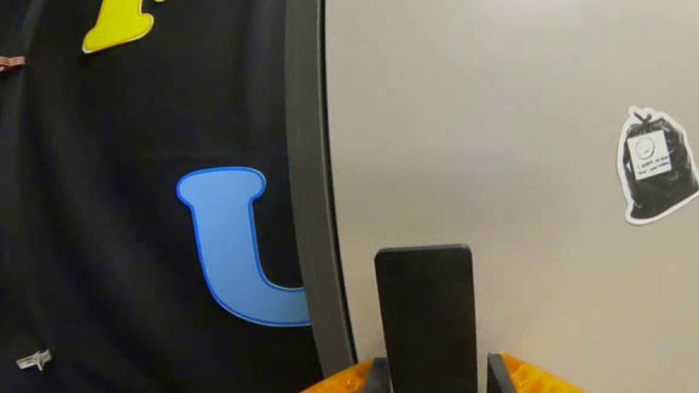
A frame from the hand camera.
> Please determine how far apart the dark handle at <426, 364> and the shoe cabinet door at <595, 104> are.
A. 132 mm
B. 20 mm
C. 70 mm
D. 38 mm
A.
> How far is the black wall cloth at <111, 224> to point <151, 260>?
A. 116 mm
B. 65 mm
A.
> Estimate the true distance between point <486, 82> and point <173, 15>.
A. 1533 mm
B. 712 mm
B.
